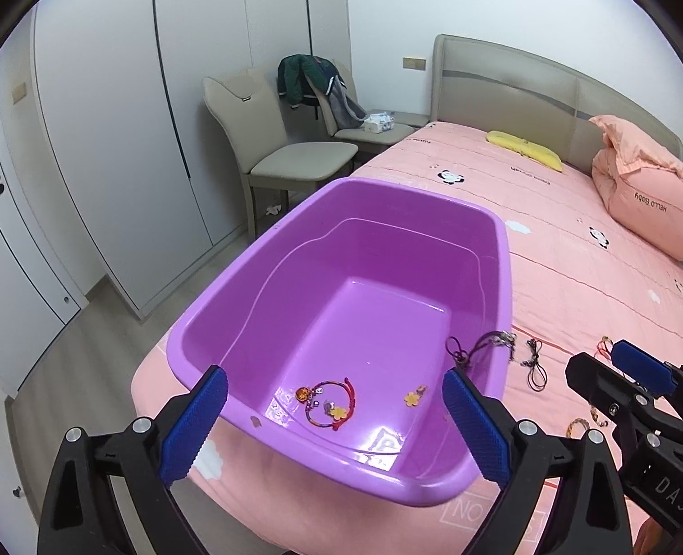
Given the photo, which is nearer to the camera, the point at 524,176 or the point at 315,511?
the point at 315,511

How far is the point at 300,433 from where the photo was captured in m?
0.303

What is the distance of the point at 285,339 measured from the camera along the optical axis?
35.7 centimetres

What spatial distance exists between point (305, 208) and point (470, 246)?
236 millimetres

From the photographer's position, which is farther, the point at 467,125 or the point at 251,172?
the point at 467,125

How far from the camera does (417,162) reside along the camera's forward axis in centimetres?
93.7

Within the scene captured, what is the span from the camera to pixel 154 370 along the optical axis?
375 mm

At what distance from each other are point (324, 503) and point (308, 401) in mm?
136

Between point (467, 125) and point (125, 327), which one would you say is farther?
point (467, 125)

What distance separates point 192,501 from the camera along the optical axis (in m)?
0.550

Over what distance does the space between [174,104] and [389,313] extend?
3.764ft

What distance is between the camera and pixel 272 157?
3.668ft

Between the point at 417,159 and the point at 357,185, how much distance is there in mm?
704

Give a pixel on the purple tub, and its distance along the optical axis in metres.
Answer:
[227,279], 0.240 metres

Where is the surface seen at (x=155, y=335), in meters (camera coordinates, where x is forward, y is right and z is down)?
(1.002, -0.821, 0.246)

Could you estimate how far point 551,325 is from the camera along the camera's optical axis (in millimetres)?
404

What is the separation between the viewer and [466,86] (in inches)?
49.72

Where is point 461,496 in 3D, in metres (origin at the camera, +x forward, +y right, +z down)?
(0.226, 0.145, 0.256)
